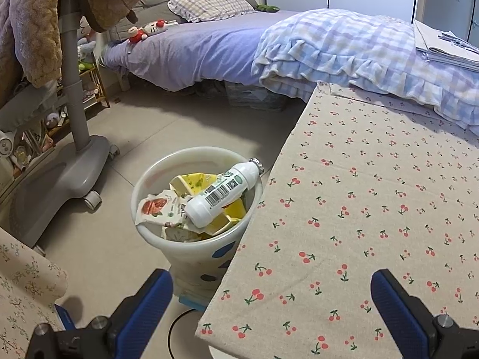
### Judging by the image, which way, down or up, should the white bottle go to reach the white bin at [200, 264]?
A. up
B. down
B.

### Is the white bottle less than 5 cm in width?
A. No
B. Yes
B.

